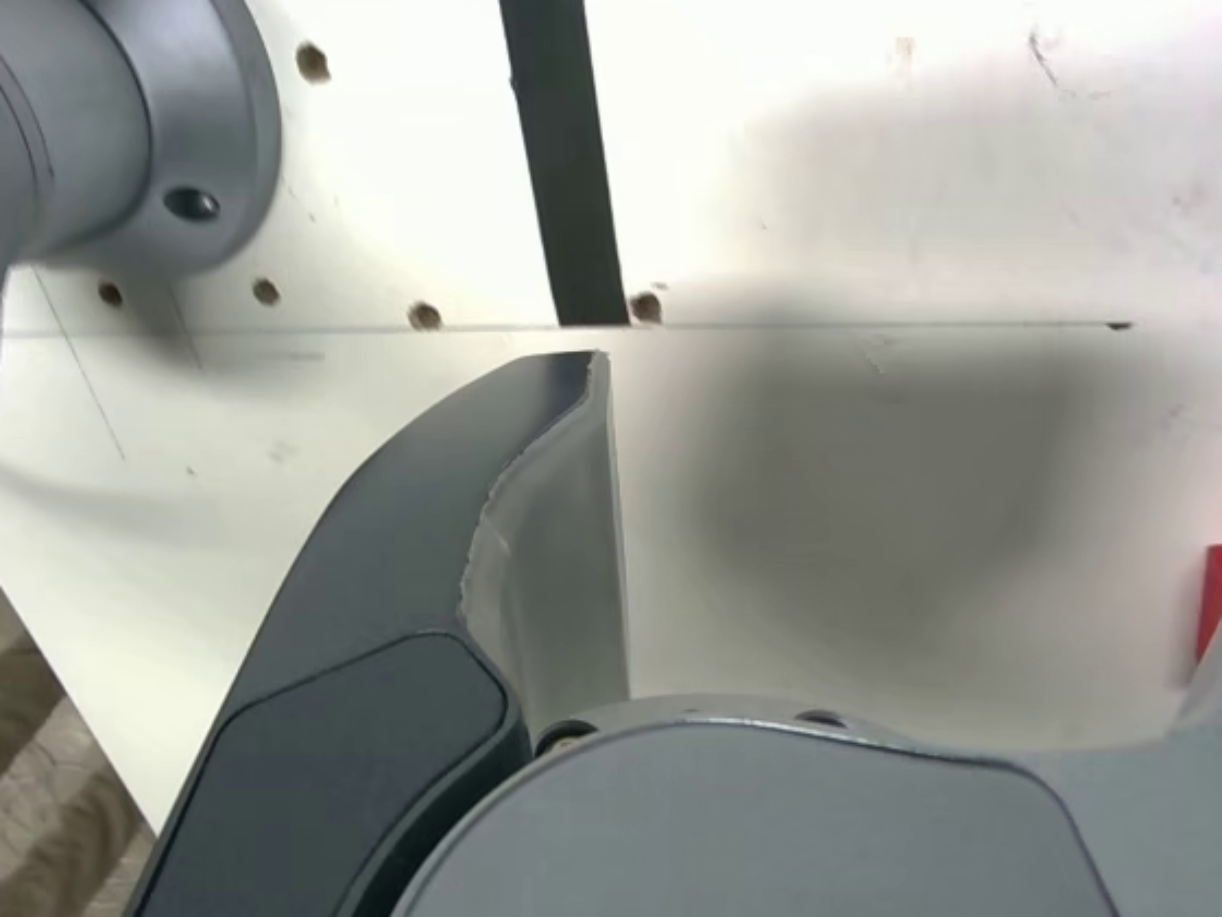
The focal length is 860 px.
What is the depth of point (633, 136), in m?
0.201
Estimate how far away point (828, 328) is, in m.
0.214
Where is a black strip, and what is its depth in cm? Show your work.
Pixel: (553, 88)
Edges: (521, 124), (597, 114)
Size in pixels = √((597 − 521)² + (124 − 114)²) = 77 px
True size ≈ 1.9 cm
Depth = focal length × true size ÷ size in pixels = 860 × 1.9 ÷ 77 = 21.2 cm
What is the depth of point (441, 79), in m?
0.206
